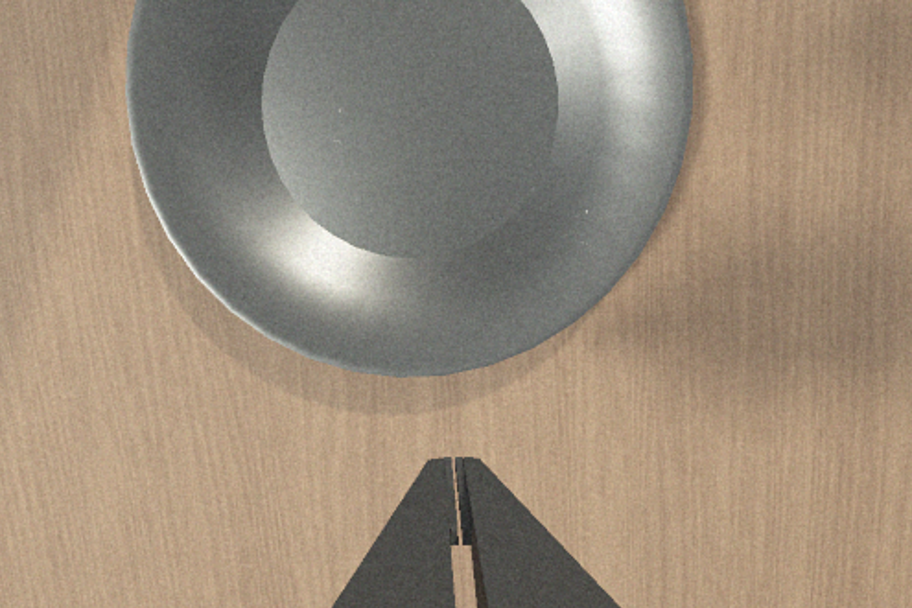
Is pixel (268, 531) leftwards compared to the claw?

yes

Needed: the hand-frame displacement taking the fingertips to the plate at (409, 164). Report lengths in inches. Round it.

0 inches left / 3 inches up / 4 inches forward

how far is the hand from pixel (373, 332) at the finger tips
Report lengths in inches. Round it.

3 inches

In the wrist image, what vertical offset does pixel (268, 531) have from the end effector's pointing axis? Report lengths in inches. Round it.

3 inches down

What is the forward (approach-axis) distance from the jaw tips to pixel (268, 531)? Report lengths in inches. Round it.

4 inches

